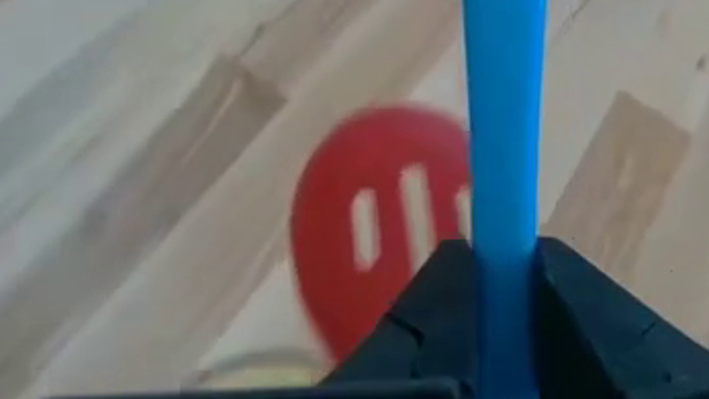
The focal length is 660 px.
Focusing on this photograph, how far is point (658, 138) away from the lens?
1.075 feet

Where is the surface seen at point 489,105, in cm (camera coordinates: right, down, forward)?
(2.1, -1.4, 9.9)

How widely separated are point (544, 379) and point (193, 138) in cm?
23.2

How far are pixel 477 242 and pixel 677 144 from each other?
0.908ft

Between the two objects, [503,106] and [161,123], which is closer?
[503,106]

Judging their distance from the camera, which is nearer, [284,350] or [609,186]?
[284,350]

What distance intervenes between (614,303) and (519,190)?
26 millimetres

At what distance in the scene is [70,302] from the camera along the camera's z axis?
26.7 centimetres

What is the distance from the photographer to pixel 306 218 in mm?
292

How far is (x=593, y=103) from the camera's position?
0.332 metres

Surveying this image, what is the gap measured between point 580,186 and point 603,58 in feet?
0.273

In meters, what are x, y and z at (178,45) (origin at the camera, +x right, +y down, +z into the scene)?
(-0.080, -0.072, 0.317)

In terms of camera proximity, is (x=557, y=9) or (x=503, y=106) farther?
(x=557, y=9)

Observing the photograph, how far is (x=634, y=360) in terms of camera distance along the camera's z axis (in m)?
0.064

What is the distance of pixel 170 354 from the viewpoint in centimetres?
26.3

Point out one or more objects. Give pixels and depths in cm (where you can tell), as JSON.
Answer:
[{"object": "red slotted spoon", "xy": [377, 219]}, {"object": "blue spatula", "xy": [497, 28], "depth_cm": 9.8}]

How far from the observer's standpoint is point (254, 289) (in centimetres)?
27.6

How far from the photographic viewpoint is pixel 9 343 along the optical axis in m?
0.260
